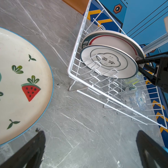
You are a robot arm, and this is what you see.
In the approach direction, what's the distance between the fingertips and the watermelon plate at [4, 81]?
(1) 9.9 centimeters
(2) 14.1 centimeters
1
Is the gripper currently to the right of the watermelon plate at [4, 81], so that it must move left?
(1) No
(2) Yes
2
